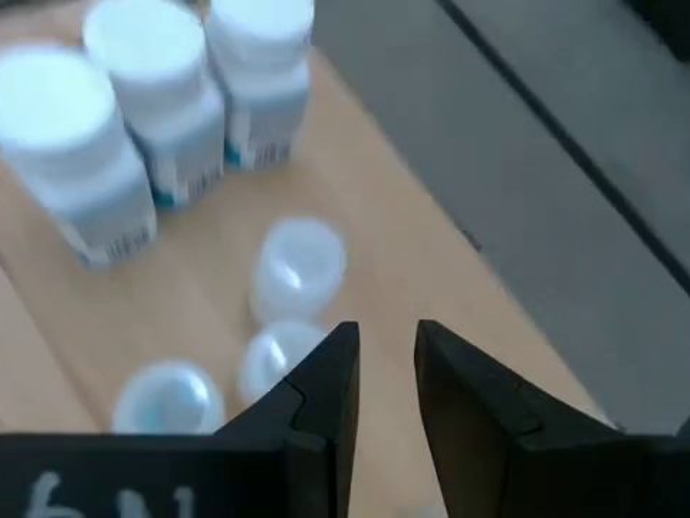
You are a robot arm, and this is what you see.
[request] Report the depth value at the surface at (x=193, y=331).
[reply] Looks like 20.6 cm.
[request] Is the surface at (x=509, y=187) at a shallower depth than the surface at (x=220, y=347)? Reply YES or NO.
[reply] NO.
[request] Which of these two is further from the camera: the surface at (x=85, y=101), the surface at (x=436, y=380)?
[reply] the surface at (x=85, y=101)
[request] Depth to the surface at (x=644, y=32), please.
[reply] About 198.2 cm.
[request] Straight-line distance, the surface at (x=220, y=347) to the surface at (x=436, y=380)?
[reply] 13.4 cm or so.
